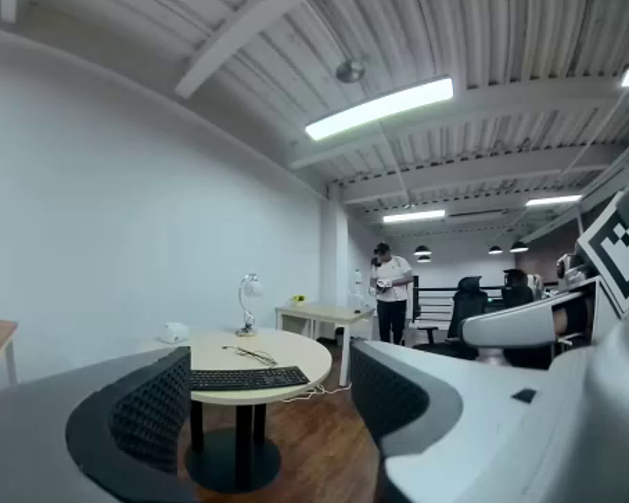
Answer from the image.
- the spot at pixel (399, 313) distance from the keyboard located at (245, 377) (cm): 253.3
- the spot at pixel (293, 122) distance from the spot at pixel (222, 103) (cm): 88.4
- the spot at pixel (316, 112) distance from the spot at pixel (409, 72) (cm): 107.8
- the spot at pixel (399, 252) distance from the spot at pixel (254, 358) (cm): 552.1
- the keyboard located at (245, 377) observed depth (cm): 67.5
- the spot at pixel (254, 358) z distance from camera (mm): 884
